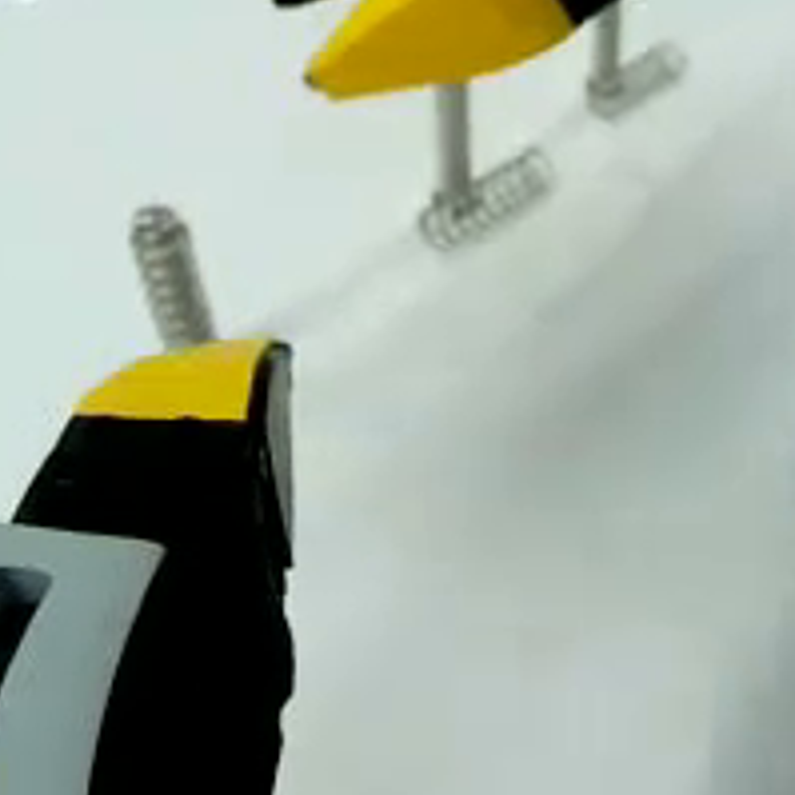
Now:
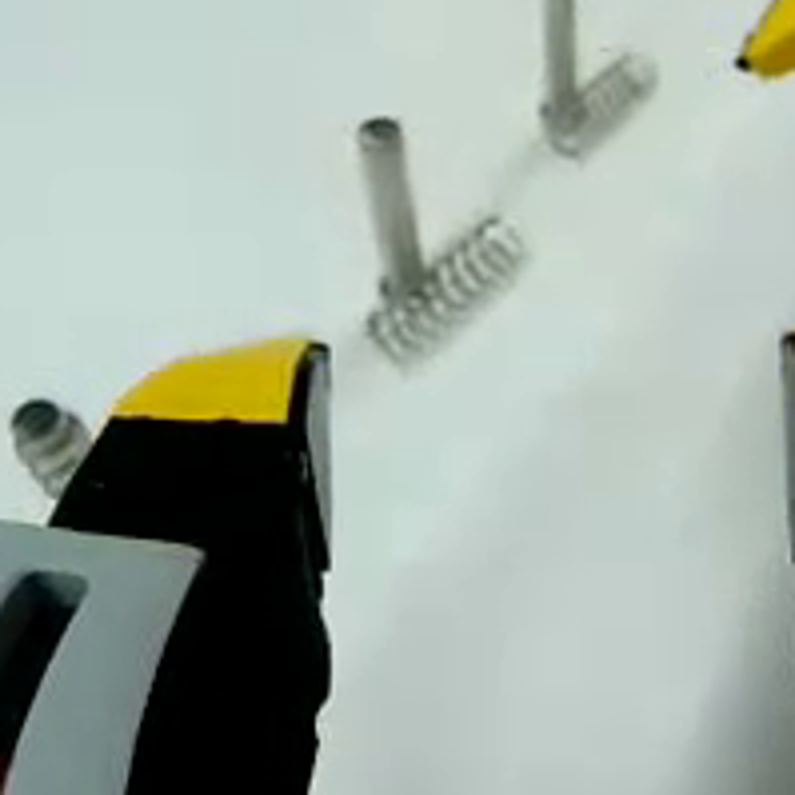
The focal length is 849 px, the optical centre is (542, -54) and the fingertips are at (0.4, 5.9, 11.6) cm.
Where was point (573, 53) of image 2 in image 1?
[618, 41]
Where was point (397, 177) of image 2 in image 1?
[458, 110]
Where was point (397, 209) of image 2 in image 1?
[455, 134]
